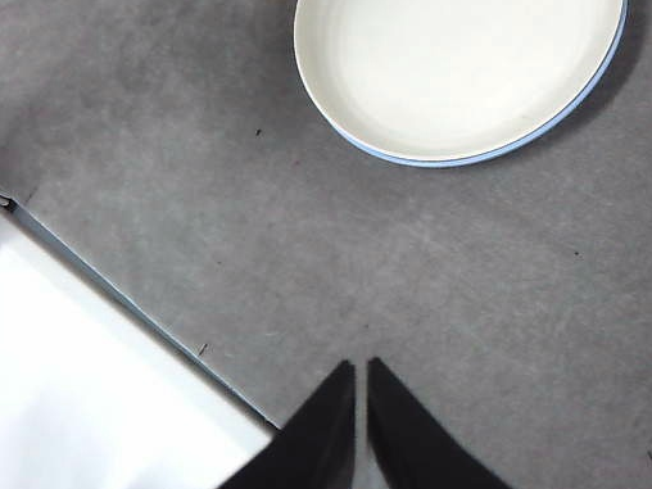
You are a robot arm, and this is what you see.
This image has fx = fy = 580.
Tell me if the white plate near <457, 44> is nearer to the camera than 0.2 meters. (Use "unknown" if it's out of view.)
no
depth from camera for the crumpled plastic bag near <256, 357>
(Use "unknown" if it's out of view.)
unknown
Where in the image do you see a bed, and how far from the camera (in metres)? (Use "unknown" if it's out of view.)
unknown
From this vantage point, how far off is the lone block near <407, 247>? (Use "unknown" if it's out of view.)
unknown
